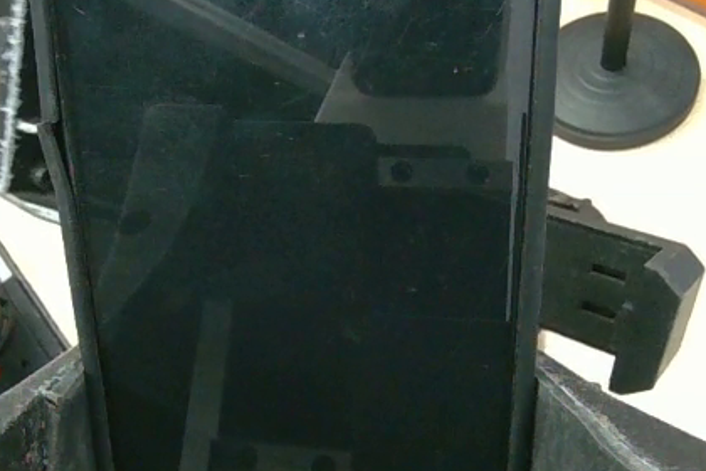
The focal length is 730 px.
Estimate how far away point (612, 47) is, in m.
0.48
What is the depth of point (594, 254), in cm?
15.7
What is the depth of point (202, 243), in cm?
11.0
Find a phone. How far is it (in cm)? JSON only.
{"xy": [296, 10], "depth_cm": 9.9}
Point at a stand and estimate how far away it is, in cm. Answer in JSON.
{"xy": [627, 63], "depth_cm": 49.2}
